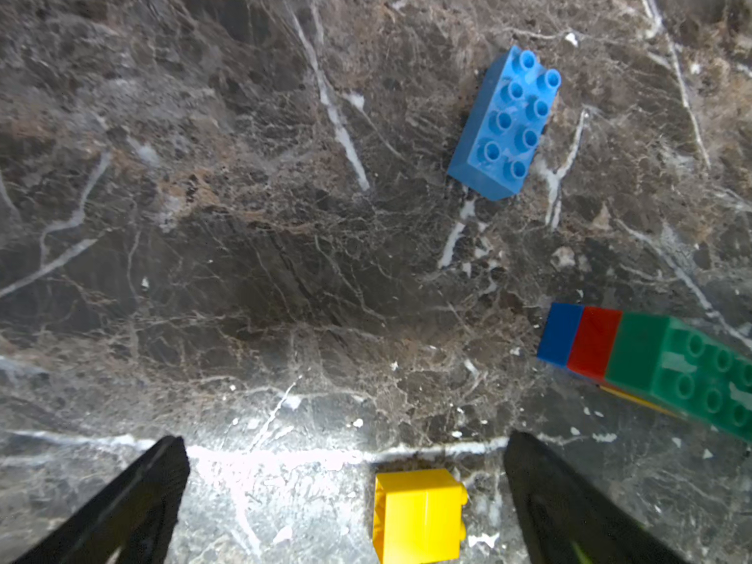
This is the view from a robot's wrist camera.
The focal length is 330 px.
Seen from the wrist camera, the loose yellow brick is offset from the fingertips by 1.4 in right.
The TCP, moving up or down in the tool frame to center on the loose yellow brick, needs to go 3.1 in down.
